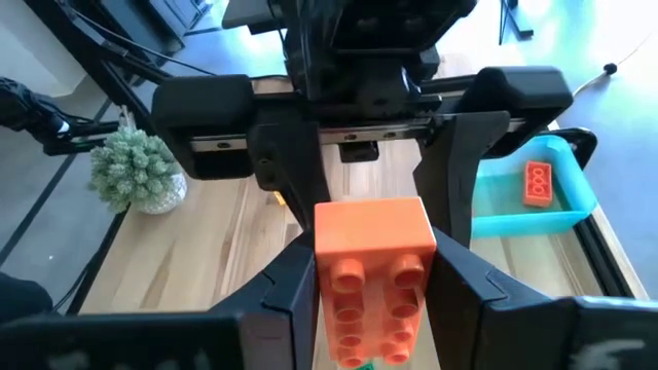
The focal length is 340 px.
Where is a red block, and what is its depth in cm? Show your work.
Location: (536, 180)
Endpoints: (536, 207), (539, 161)
Apparent span = sqrt((539 - 536)^2 + (207 - 161)^2) = 46 px
Real span ≈ 6.8 cm
Distance = focal length * real span / apparent span = 340 * 6.8 / 46 = 50.3 cm
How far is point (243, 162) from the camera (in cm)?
19.6
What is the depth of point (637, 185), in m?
1.364
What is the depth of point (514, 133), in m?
0.179
